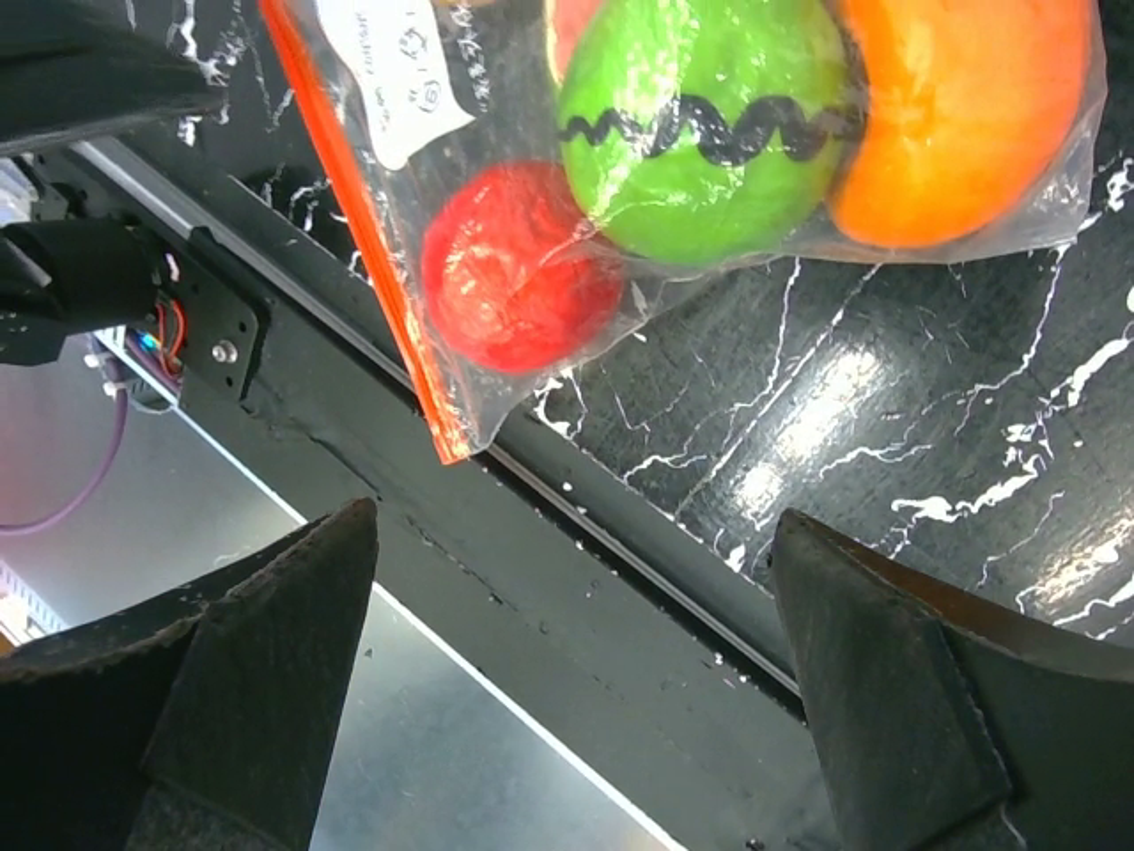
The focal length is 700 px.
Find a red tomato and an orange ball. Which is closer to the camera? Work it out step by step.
Red tomato: at (516, 293), depth ≈ 24.0 cm
Orange ball: at (966, 107), depth ≈ 16.3 cm
Compare the depths: 16.3 < 24.0
Answer: orange ball
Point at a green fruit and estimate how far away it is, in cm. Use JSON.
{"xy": [709, 116], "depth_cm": 16.6}
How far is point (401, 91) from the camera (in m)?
0.230
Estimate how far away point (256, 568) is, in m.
0.107
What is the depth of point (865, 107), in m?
0.171
